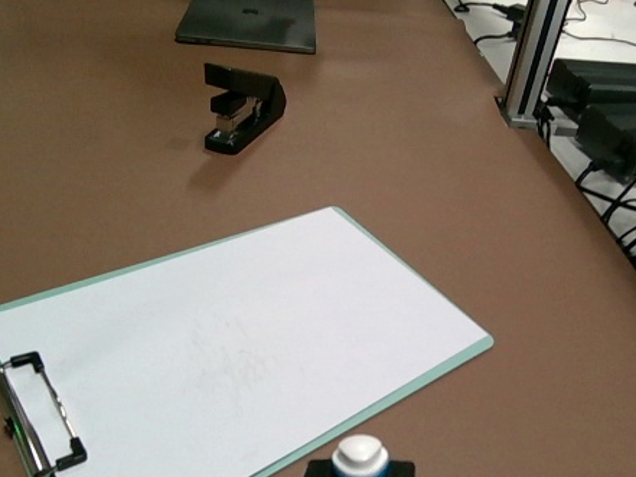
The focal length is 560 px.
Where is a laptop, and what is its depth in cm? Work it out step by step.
Location: (238, 18)
Opposite edges: (187, 13), (313, 24)
Size in the image = √((313 − 187)² + (24 − 13)²) = 126 px
True size ≈ 21.0 cm
Distance = focal length × true size ÷ size in the image = 560 × 21.0 ÷ 126 = 93.3 cm
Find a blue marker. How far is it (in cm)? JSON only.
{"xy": [359, 458], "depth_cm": 14.2}
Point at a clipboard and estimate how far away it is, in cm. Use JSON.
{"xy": [286, 306], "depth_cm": 43.6}
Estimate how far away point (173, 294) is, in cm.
42.7
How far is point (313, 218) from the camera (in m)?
0.534
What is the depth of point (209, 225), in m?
0.503
